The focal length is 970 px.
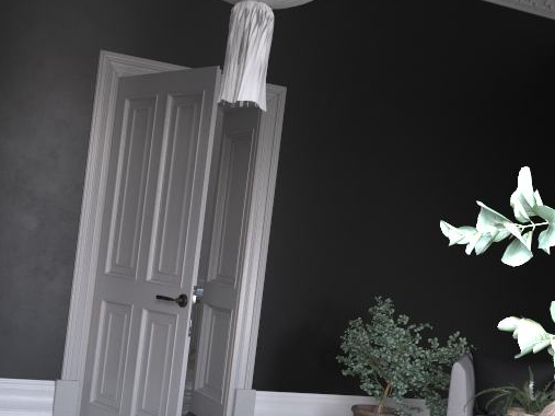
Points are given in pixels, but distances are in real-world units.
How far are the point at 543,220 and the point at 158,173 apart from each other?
365 cm

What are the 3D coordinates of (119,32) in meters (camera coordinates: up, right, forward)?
(1.17, -1.05, 6.51)

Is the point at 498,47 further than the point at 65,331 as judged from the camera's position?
Yes

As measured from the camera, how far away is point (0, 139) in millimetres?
6168

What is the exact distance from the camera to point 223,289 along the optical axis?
7.19 metres

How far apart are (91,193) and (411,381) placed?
8.08 feet

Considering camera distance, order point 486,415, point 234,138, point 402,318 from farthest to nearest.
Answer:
1. point 234,138
2. point 402,318
3. point 486,415

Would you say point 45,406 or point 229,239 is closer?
point 45,406

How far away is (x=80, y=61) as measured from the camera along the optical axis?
639 centimetres

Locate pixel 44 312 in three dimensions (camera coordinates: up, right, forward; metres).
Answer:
(-0.68, -1.53, 6.30)

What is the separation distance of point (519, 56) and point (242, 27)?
4.92 meters

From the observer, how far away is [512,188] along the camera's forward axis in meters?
8.00

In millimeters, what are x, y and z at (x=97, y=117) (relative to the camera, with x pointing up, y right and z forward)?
(595, -1187, 6419)

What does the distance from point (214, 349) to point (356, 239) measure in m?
1.36

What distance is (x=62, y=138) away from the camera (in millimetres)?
6347

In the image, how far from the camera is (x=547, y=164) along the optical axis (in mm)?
8157

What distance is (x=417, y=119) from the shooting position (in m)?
7.57

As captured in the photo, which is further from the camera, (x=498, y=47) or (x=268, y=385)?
(x=498, y=47)

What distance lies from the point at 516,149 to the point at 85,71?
11.8ft

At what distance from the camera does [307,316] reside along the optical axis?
7.16 meters

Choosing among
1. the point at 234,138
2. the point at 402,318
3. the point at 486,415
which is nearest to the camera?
the point at 486,415

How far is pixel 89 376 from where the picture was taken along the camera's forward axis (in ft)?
20.9

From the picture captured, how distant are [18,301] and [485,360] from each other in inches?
120
